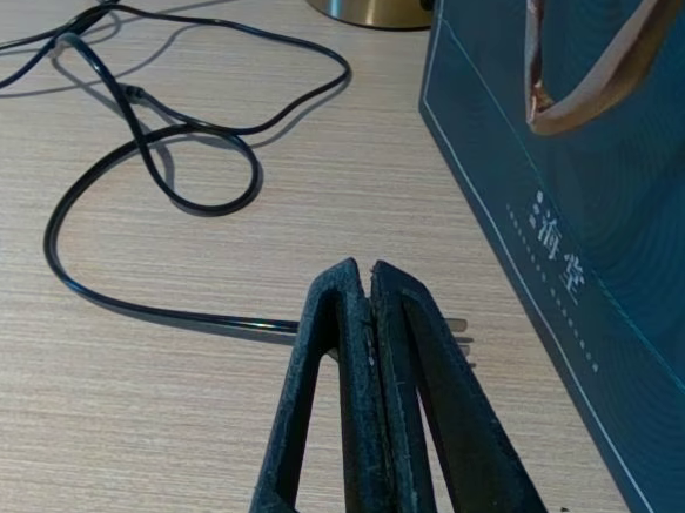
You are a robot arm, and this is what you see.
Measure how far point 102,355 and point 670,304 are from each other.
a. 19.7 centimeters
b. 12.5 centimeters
a. 19.7 centimeters

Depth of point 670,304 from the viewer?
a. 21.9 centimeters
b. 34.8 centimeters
a. 21.9 centimeters

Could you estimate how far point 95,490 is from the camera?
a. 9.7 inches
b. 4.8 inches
a. 9.7 inches

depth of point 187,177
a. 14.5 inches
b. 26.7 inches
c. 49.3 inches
a. 14.5 inches

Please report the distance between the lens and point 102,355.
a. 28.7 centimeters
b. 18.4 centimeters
a. 28.7 centimeters

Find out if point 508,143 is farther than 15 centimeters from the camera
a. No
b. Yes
b. Yes

